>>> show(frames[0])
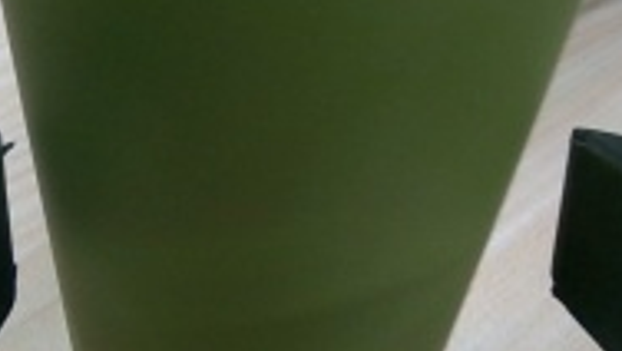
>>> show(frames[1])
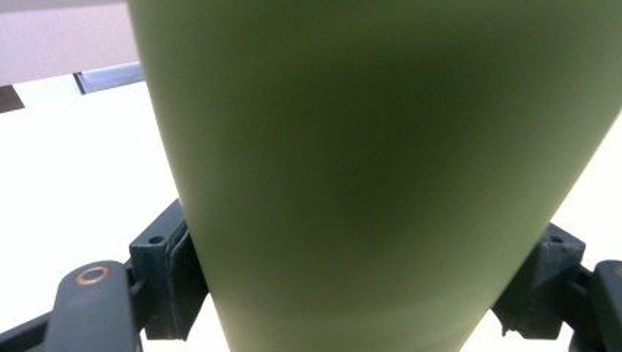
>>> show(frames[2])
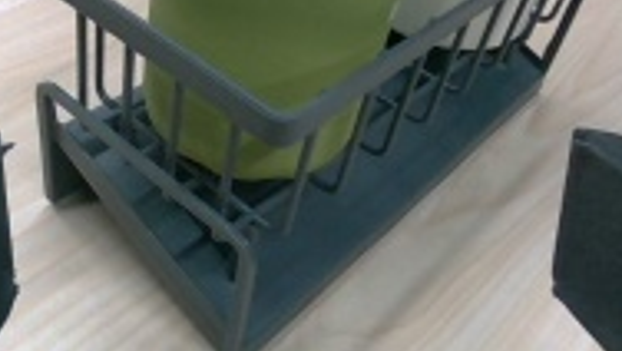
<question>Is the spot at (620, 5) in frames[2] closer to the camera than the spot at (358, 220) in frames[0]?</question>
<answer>nope</answer>
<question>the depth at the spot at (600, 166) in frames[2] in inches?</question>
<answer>approximately 3.7 inches</answer>
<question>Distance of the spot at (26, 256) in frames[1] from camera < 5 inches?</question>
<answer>nope</answer>
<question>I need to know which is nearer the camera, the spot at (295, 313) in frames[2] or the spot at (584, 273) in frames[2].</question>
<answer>the spot at (584, 273) in frames[2]</answer>
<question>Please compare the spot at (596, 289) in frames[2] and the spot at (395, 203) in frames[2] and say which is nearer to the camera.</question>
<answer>the spot at (596, 289) in frames[2]</answer>
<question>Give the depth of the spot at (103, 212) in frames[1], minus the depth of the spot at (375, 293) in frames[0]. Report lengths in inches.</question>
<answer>5.3 inches</answer>
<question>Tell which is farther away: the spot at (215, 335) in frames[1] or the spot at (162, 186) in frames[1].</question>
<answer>the spot at (162, 186) in frames[1]</answer>
